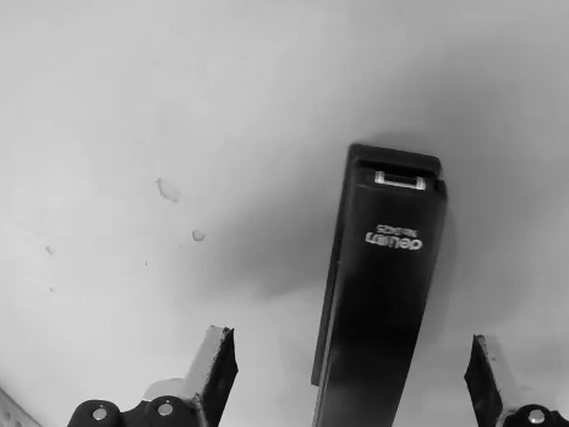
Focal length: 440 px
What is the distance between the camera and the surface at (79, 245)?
0.193m
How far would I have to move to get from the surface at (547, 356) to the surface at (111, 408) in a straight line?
0.198m
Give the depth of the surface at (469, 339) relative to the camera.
0.187m
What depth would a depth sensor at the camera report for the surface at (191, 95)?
0.152m
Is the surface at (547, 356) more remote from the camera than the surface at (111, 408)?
yep
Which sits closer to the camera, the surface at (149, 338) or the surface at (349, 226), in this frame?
the surface at (349, 226)
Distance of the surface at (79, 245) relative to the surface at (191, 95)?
0.094m
